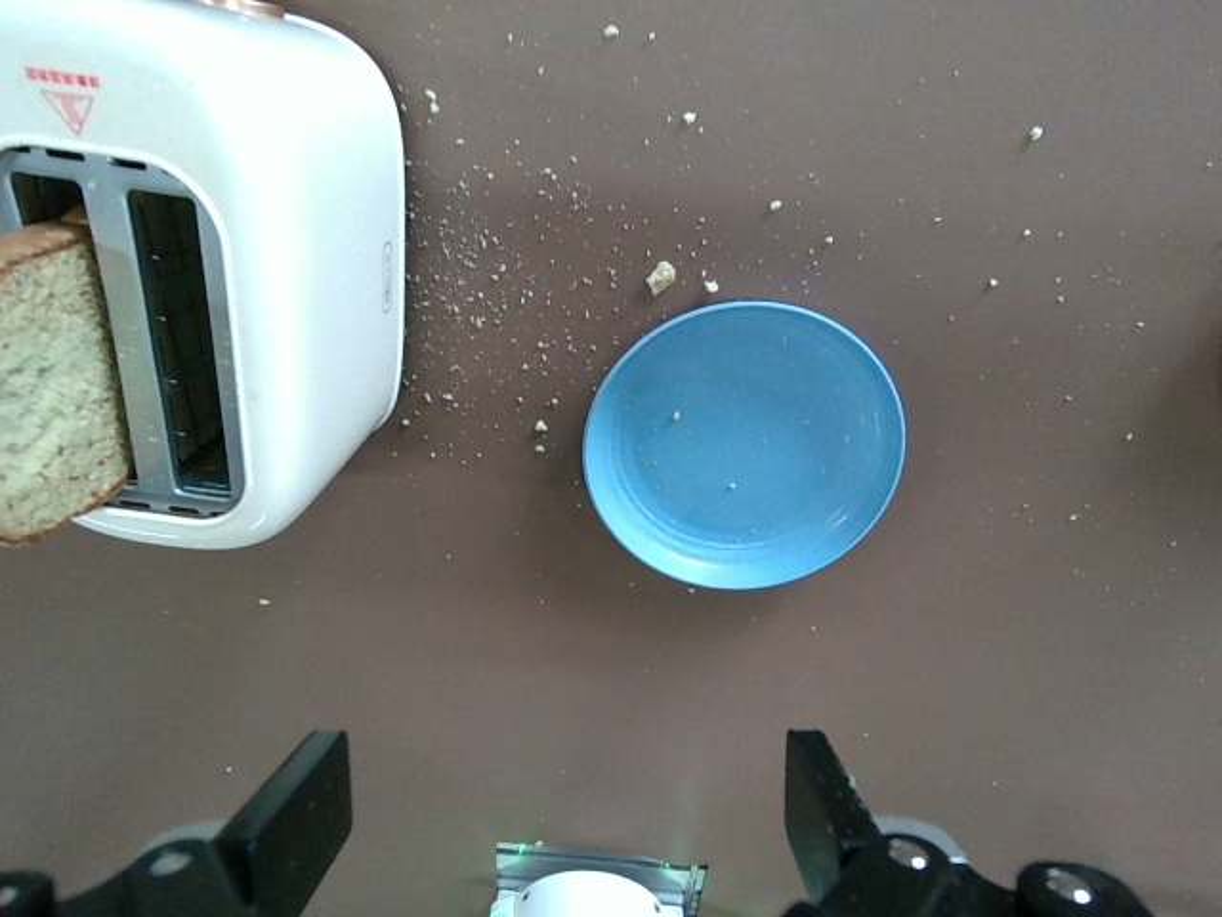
Prompt: The toaster never gets reached by a sideways scan starting at the image centre if the scan goes which way, right or left?
Response: Right.

Prompt: Which way should the toaster slide to get closer to the centre of the photo, left or right?
Response: Right.

